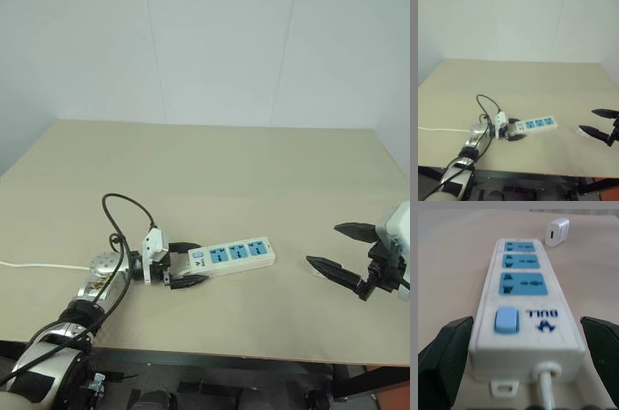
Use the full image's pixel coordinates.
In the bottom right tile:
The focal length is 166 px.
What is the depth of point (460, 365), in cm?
8.2
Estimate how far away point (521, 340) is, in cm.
8.6
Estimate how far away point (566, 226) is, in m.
0.283
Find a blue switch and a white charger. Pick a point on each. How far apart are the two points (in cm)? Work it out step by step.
Blue switch: at (505, 320), depth ~ 9.3 cm
White charger: at (558, 232), depth ~ 27.0 cm
Gap across the image ~ 15.6 cm
Depth gap = 27.0 - 9.3 = 17.7 cm
Total distance = sqrt(gap across the image**2 + depth gap**2) = sqrt(15.6**2 + 17.7**2) = 23.6 cm
